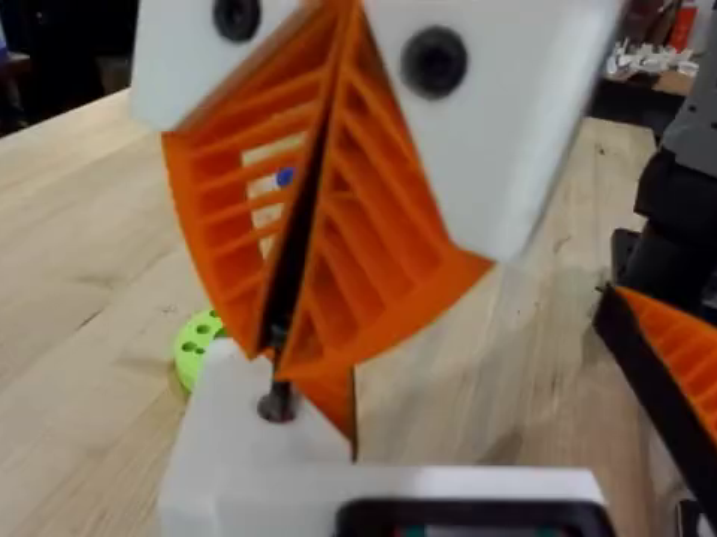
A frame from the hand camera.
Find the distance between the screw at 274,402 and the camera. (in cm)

~15.7 cm

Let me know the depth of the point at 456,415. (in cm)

~36.0 cm

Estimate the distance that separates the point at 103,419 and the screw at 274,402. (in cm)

~22.4 cm

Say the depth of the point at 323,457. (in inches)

~5.7 in

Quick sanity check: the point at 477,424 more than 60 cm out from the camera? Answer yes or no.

no

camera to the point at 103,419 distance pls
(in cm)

~33.0 cm

